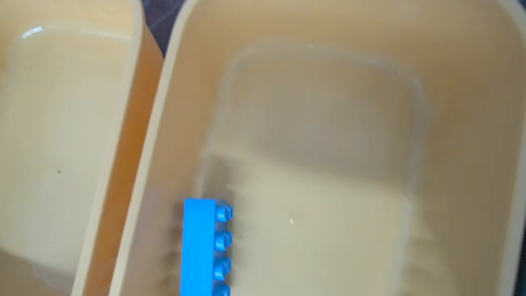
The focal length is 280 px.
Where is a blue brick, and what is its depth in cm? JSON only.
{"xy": [200, 259], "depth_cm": 15.9}
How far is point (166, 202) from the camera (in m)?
0.158
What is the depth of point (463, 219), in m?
0.134
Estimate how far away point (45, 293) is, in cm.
20.8
